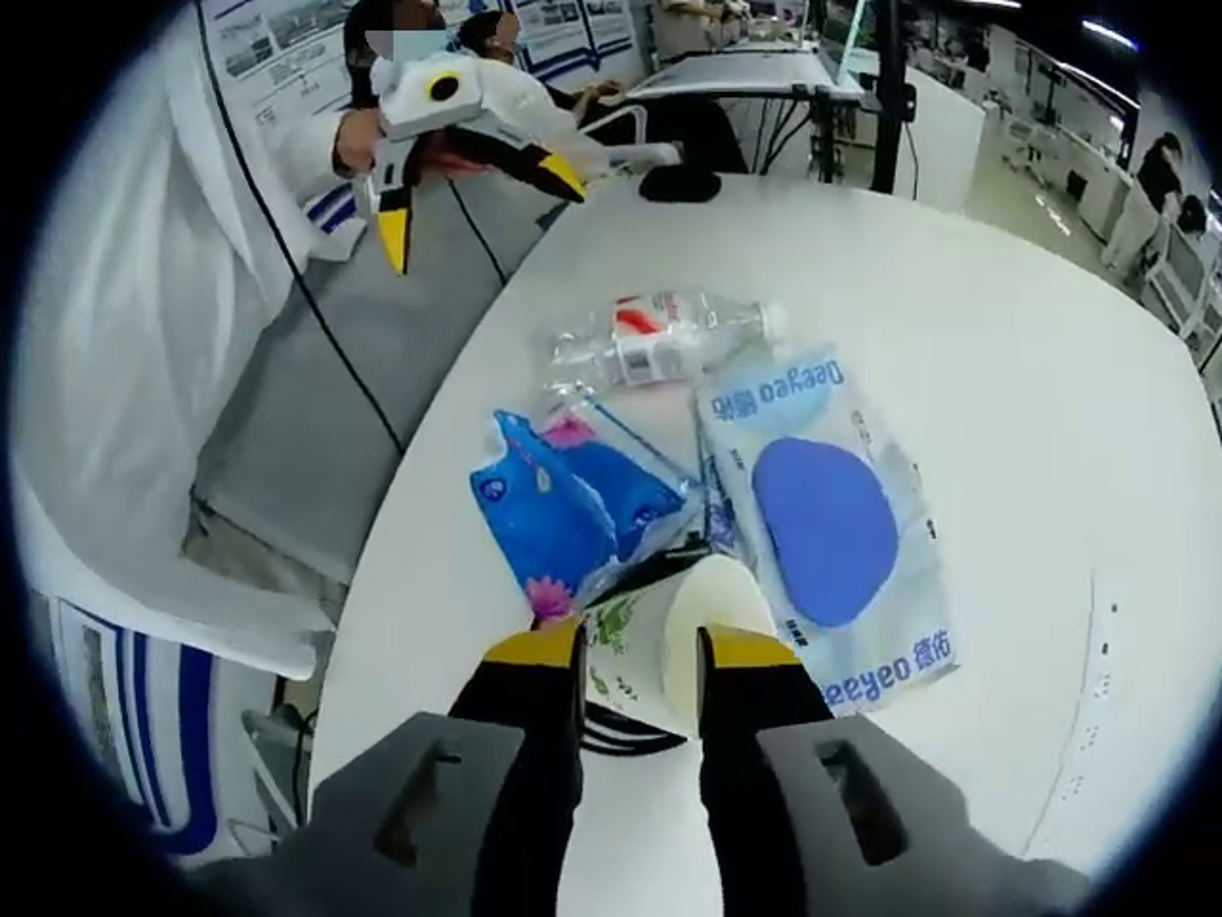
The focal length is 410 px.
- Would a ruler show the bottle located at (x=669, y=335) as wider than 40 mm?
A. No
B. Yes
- B
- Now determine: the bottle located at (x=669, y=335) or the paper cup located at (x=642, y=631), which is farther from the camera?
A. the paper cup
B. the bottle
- B
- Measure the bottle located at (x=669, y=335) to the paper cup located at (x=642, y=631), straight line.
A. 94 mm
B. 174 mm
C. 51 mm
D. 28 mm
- B
